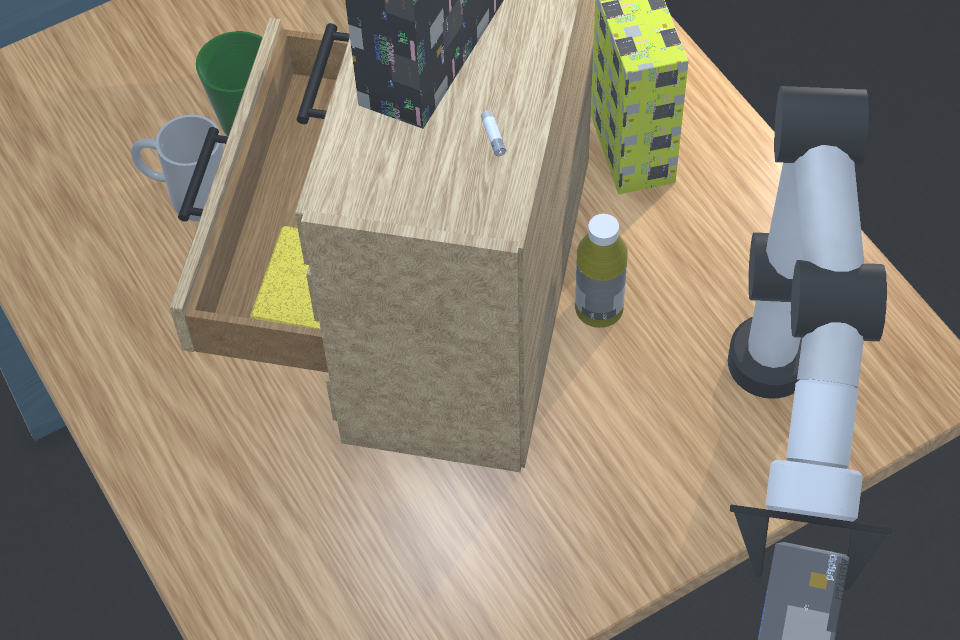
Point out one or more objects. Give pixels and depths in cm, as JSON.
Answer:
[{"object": "bottle", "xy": [601, 273], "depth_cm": 183.4}, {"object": "battery", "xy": [493, 133], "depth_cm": 156.4}]

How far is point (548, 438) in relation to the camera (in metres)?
1.848

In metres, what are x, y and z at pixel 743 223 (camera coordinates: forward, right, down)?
(1.986, 0.285, -0.105)

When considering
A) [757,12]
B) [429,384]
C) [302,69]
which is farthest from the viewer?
[757,12]

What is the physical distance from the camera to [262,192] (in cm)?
189.2

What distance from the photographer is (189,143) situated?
78.55 inches

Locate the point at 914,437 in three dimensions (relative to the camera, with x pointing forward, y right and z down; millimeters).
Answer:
(1838, 435, 118)

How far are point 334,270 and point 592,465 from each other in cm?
39.0

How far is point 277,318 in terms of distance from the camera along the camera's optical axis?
1762mm

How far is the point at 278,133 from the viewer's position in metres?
1.933

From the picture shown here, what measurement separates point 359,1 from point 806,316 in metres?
0.446

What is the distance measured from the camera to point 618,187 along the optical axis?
2002mm

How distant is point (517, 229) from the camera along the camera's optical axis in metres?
1.522

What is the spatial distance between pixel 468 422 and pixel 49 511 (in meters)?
1.302

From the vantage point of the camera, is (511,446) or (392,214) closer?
(392,214)

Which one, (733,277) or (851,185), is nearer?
(851,185)

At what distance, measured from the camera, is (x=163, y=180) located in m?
2.007

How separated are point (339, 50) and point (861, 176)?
149.2cm
